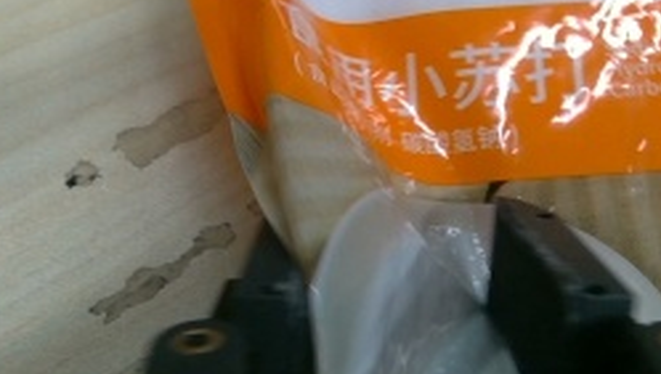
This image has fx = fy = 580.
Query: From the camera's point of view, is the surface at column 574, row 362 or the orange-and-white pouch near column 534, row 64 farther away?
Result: The orange-and-white pouch near column 534, row 64.
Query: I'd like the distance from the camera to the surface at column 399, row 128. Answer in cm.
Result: Roughly 10.7 cm.
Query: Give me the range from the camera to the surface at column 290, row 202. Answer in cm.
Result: Roughly 9.1 cm.
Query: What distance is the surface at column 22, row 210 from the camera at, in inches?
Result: Roughly 4.2 in.
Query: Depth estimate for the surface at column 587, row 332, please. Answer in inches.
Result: Roughly 2.8 in.
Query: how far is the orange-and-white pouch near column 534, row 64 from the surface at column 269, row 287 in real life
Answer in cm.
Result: Roughly 7.8 cm.
